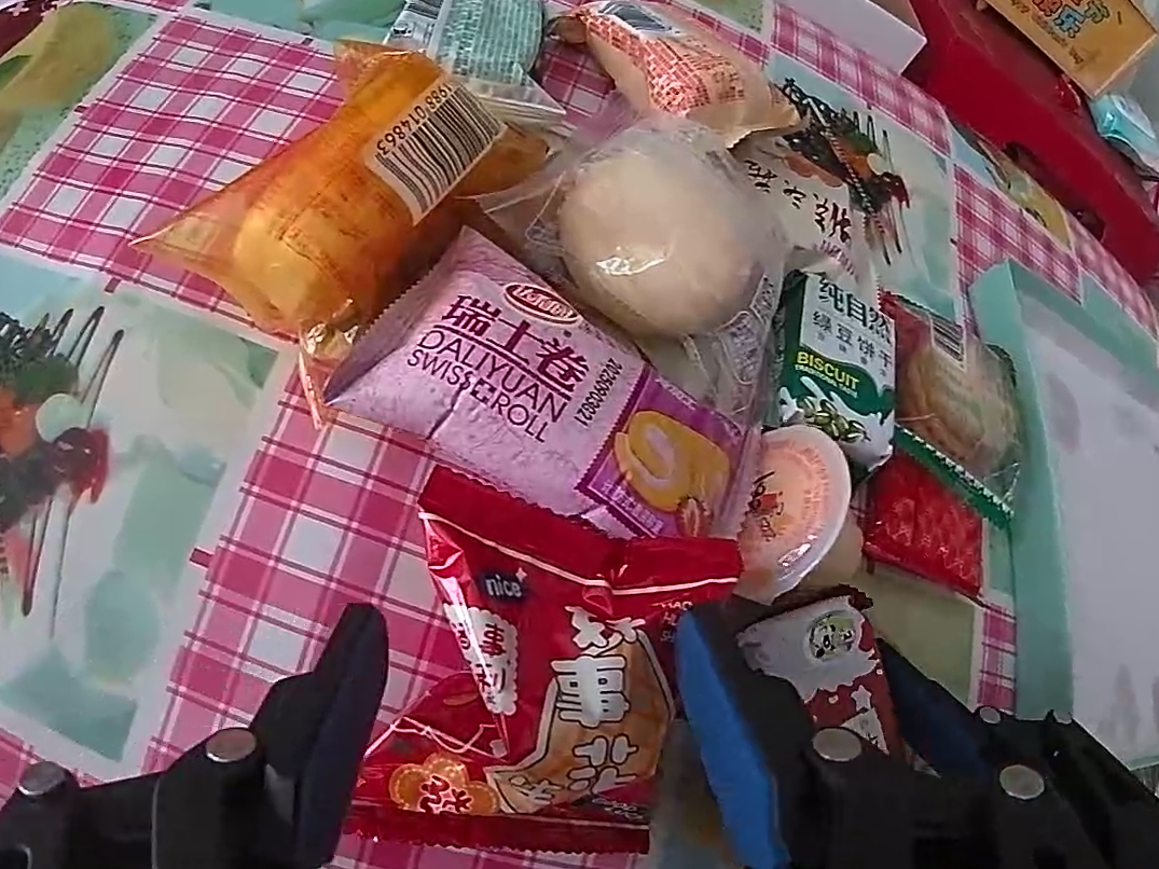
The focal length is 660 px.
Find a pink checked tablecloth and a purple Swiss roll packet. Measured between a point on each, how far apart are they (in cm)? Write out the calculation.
Pink checked tablecloth: pixel (23, 226), depth ≈ 15.7 cm
Purple Swiss roll packet: pixel (528, 387), depth ≈ 14.1 cm
Difference across the image ≈ 17.1 cm
Depth difference = 15.7 - 14.1 = 1.6 cm
Straight-line distance = √(difference across the image² + depth difference²) = √(17.1² + 1.6²) = 17.2 cm
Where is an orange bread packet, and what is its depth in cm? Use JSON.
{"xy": [344, 194], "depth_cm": 13.5}
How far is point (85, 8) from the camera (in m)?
0.189
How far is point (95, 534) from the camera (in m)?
0.137
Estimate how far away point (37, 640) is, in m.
0.123
